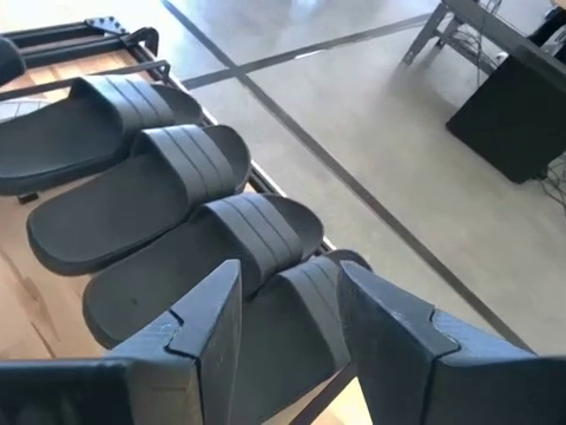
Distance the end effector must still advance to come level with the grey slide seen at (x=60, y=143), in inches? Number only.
10.8
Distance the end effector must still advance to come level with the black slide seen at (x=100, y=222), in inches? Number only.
8.3
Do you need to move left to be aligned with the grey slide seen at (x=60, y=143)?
yes
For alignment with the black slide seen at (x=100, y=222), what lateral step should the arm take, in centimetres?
15.2 to the left
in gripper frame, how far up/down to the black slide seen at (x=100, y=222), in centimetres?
7.0 down
